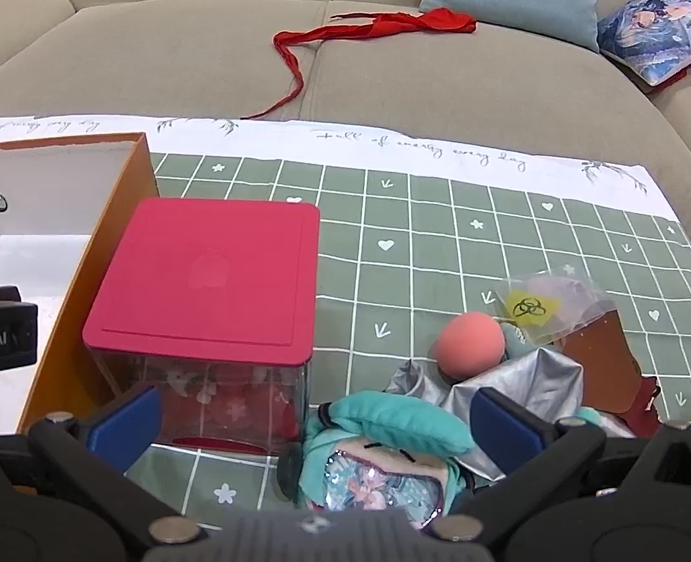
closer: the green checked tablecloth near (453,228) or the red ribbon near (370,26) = green checked tablecloth
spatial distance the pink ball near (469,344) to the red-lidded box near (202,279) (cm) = 18.4
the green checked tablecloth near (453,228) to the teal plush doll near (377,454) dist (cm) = 26.2
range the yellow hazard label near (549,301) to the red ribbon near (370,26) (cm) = 61.6
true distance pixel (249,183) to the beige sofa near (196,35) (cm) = 49.3
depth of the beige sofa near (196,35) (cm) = 78.4
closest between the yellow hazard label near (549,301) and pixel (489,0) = yellow hazard label near (549,301)
